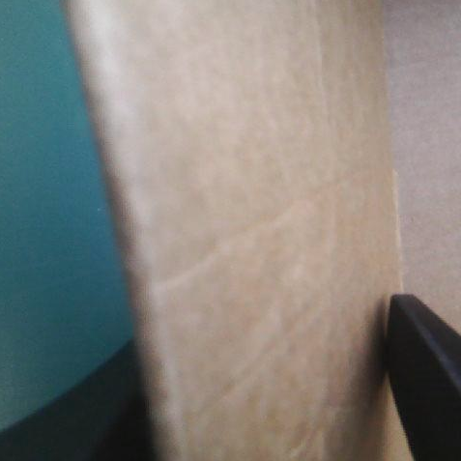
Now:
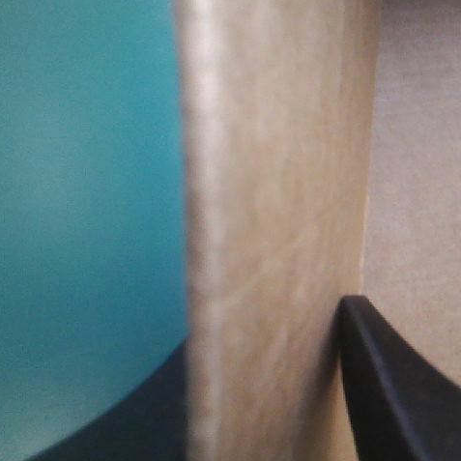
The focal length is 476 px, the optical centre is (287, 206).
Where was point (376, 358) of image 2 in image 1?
on the gripper
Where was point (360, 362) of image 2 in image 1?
on the gripper
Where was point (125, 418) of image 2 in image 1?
on the gripper
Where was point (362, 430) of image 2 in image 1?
on the gripper
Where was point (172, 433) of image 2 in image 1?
on the gripper
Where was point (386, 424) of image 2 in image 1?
on the gripper
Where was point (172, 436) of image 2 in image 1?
on the gripper
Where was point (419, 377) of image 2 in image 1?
on the gripper
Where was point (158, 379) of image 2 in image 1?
on the gripper
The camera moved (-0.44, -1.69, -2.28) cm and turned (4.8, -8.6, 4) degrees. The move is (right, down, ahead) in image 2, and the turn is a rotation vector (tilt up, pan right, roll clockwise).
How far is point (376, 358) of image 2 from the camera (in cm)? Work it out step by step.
Same point in image 1: it moves with the camera, so can't triangulate
Depth by eye ≈ 8.6 cm
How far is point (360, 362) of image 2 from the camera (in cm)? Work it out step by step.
Same point in image 1: it moves with the camera, so can't triangulate
Depth by eye ≈ 9.4 cm
